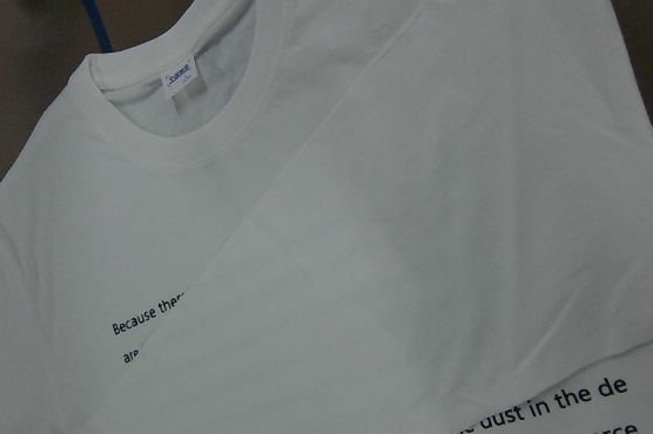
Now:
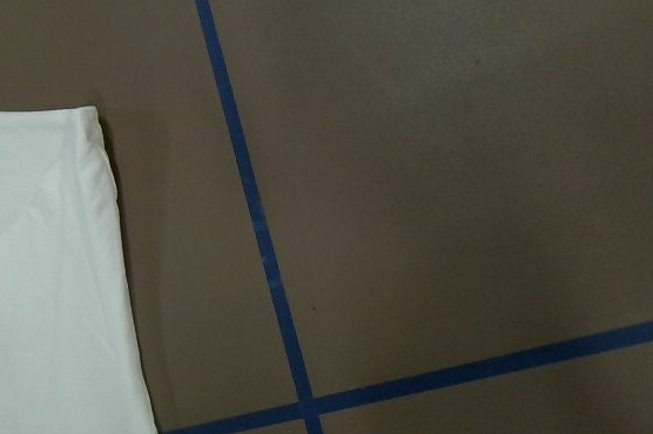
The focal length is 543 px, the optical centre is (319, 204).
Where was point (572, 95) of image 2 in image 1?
out of view
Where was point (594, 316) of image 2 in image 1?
out of view
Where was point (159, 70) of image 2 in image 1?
out of view
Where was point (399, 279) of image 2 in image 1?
out of view
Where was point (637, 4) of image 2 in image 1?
out of view
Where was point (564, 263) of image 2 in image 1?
out of view
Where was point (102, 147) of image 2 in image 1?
out of view
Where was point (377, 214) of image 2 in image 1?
out of view
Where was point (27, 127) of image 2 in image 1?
out of view
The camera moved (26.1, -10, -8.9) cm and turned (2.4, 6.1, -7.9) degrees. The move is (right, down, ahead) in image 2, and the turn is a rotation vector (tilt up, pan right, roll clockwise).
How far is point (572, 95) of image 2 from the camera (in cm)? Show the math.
In image 1: out of view, so can't triangulate
Estimated depth: about 29.4 cm
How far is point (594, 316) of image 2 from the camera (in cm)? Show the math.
In image 1: out of view, so can't triangulate
Estimated depth: about 28.5 cm
